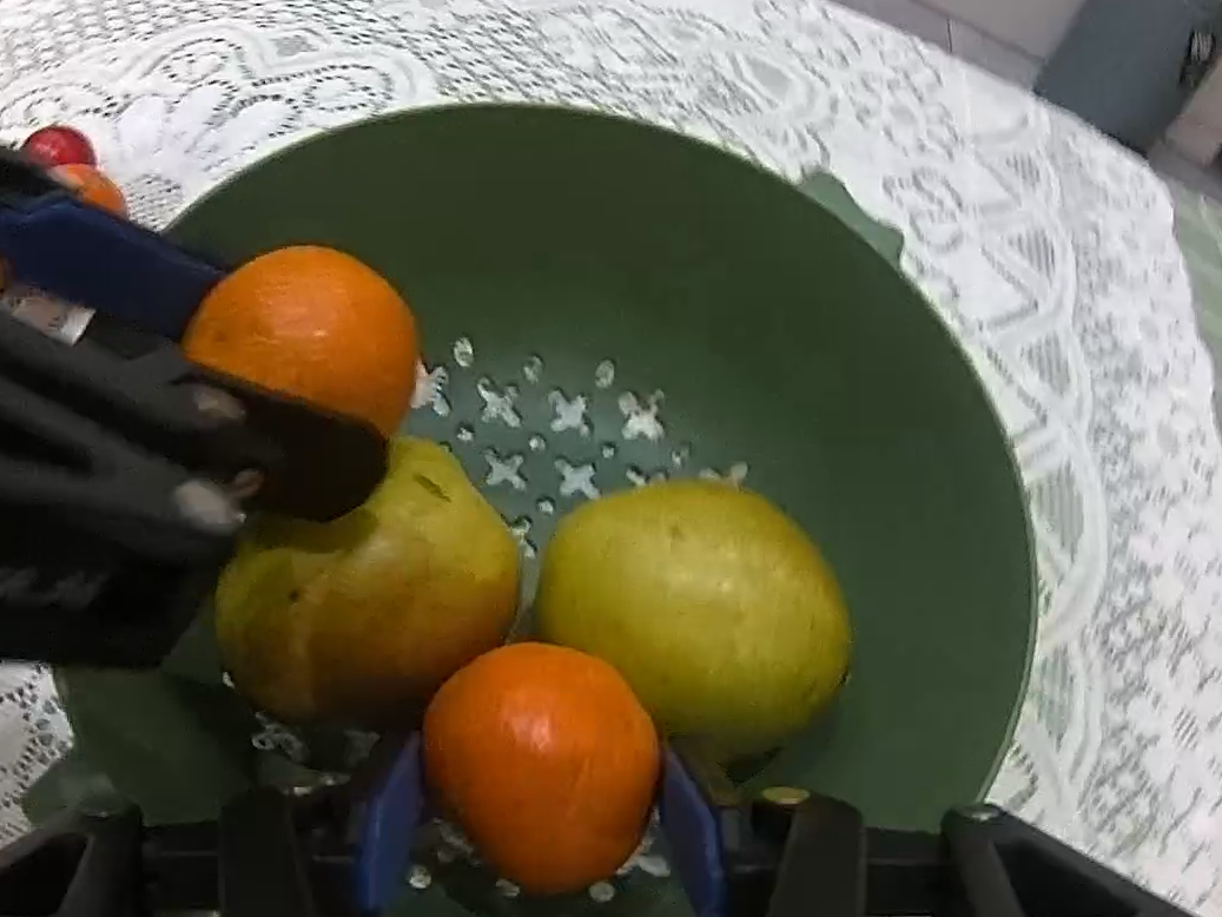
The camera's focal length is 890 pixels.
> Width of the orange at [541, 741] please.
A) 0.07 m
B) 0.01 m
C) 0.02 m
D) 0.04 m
D
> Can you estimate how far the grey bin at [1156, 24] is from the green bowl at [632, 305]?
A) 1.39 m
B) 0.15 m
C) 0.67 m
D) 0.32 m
A
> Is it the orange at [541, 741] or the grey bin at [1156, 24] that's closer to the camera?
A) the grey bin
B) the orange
B
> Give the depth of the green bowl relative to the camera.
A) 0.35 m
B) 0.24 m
B
